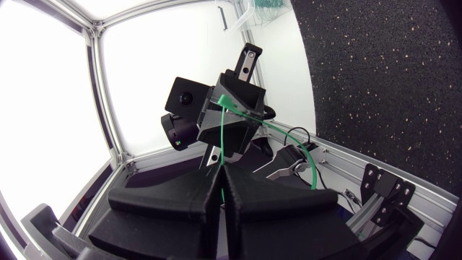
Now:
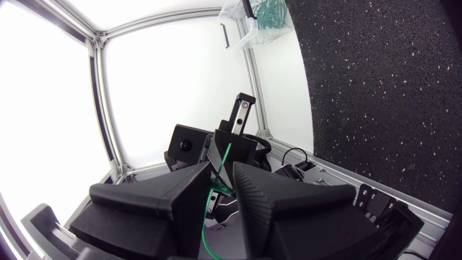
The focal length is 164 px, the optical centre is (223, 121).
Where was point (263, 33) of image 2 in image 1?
[261, 14]
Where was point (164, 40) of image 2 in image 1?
[161, 26]
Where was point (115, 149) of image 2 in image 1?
[115, 138]
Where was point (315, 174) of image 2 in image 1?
[318, 155]
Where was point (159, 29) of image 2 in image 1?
[156, 15]
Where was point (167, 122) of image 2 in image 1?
hidden
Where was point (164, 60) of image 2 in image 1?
[161, 45]
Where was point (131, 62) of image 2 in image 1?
[128, 49]
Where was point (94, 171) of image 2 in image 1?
[93, 160]
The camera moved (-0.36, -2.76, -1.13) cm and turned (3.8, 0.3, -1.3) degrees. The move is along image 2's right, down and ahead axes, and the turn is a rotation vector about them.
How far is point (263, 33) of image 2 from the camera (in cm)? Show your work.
In image 1: (261, 14)
Lens distortion: too large to triangulate
Depth ≈ 46.1 cm
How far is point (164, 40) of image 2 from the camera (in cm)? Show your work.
In image 1: (161, 26)
Lens distortion: too large to triangulate
Depth ≈ 68.7 cm
